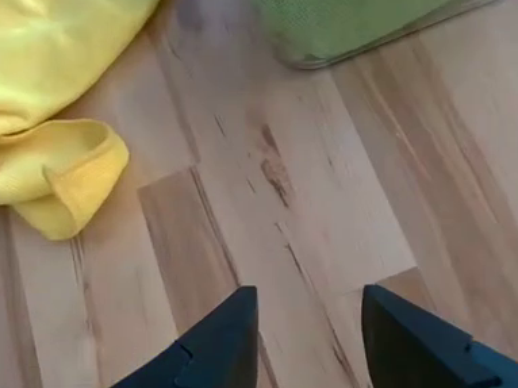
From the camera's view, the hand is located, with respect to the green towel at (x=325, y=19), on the left.
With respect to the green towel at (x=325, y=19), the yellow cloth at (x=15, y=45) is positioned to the left in the frame.
